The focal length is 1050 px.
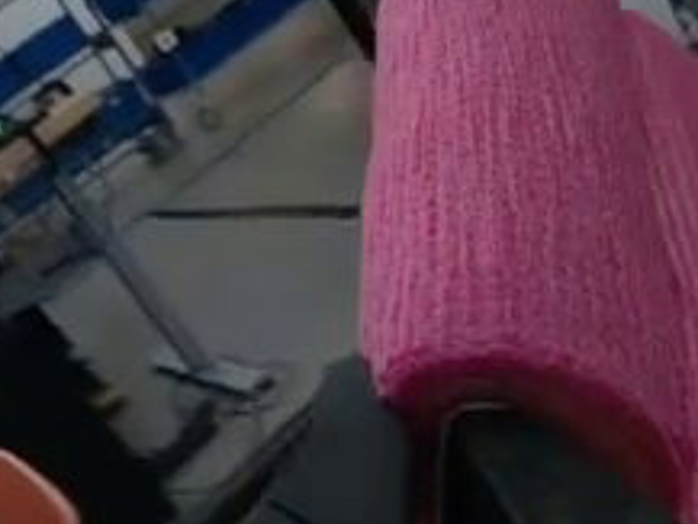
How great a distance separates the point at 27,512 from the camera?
350mm

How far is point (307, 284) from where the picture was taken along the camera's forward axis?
123.47 inches

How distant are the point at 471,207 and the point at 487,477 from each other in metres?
0.04

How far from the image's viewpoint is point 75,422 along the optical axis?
239.8 cm

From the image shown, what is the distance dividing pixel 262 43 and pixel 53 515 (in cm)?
515.1

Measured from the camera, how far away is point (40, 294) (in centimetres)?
273.6

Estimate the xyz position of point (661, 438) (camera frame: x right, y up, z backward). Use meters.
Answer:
(0.028, -0.016, -0.096)

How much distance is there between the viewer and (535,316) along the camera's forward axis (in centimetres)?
9.7

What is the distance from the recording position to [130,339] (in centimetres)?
361.8

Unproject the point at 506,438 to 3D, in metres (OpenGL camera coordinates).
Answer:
(0.013, -0.015, -0.087)

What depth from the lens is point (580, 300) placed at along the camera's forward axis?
100 millimetres

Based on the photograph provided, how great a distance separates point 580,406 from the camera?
0.312 feet

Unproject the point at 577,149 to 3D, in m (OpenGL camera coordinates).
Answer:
(0.026, 0.013, -0.118)

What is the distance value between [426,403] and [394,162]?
0.116ft

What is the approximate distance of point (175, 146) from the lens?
5287mm

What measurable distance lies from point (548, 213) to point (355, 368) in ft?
0.08
